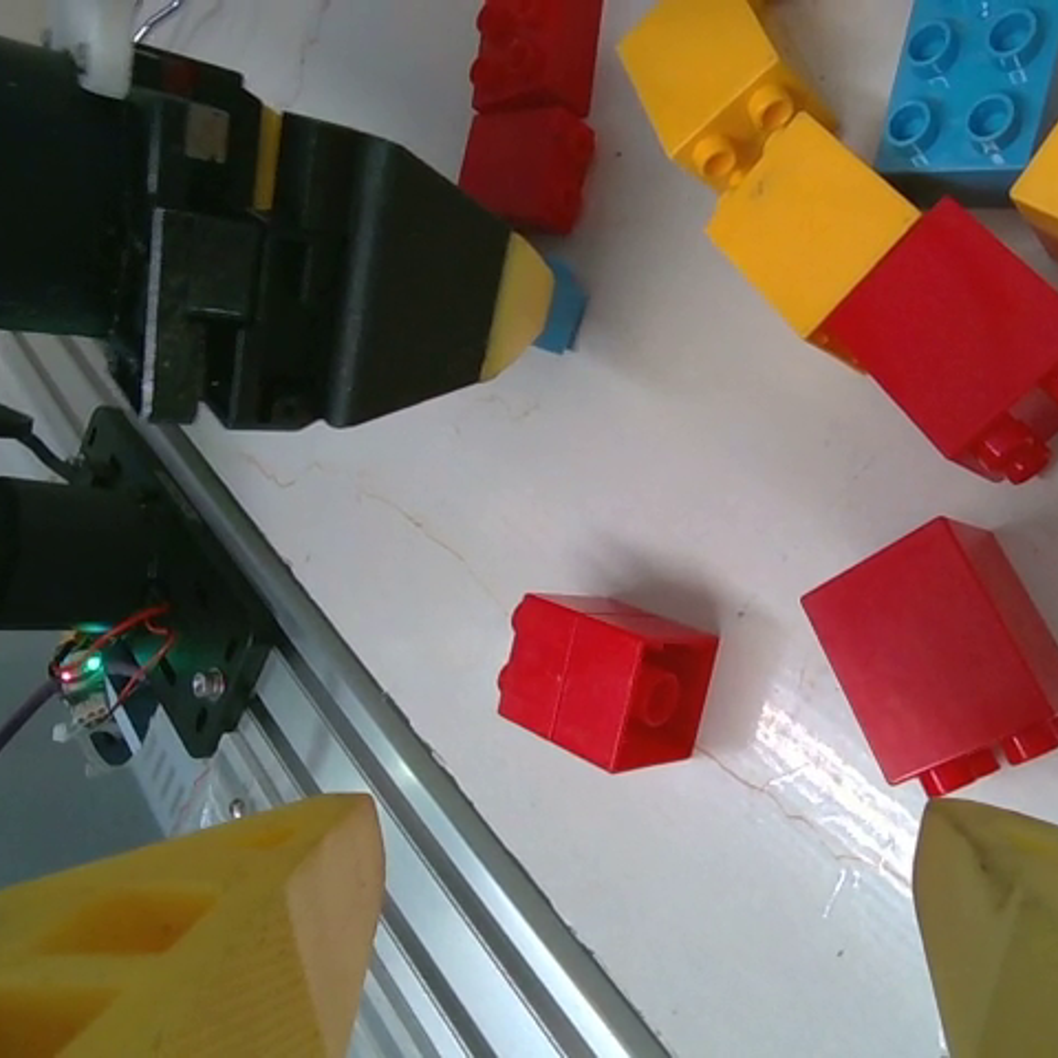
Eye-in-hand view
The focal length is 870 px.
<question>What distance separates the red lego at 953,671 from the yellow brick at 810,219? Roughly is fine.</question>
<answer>9 cm</answer>
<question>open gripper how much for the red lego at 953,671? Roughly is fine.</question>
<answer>4 cm</answer>
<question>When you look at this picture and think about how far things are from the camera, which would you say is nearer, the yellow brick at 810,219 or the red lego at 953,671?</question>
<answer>the red lego</answer>
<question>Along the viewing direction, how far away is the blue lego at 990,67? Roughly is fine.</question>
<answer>17 cm</answer>
